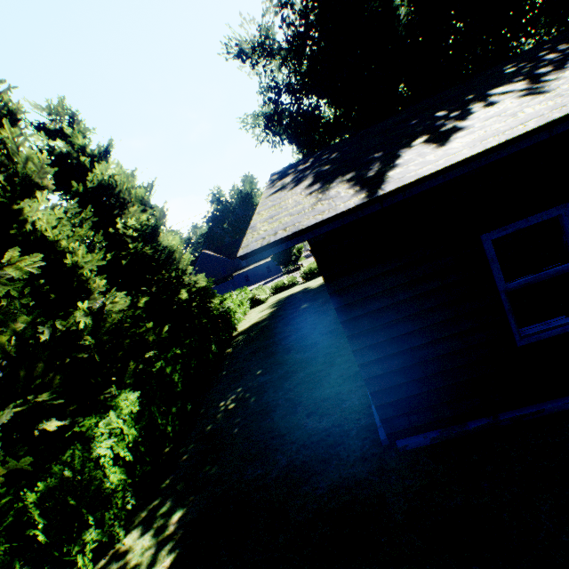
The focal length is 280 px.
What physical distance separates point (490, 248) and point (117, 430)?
725 cm

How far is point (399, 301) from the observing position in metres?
3.97

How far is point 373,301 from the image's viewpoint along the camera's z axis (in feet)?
13.2

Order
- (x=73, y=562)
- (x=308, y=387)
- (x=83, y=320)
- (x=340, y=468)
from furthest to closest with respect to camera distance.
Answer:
(x=83, y=320) → (x=308, y=387) → (x=73, y=562) → (x=340, y=468)

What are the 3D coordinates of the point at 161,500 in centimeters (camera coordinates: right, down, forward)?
(-237, 416, 547)

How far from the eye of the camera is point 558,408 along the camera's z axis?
3.79 metres

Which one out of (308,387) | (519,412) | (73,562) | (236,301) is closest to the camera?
(519,412)

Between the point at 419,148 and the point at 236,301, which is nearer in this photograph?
the point at 419,148

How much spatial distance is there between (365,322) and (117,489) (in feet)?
17.7

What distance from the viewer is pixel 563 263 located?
8.13 metres

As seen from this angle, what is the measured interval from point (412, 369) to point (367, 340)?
77cm

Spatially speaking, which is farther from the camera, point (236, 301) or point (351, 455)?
point (236, 301)

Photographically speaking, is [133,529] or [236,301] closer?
[133,529]

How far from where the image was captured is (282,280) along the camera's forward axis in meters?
29.4

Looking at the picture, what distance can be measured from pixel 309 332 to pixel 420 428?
7760 millimetres

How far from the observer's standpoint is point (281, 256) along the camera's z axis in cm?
5372

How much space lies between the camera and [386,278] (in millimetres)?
3941

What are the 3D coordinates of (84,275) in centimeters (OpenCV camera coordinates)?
(-592, -28, 845)

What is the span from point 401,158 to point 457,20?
24.5 m

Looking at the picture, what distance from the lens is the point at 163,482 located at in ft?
19.8

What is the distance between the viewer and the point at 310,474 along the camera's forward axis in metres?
4.61

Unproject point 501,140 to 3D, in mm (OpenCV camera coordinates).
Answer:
(1794, -1185, 2348)

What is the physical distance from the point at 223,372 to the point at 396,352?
28.9 feet
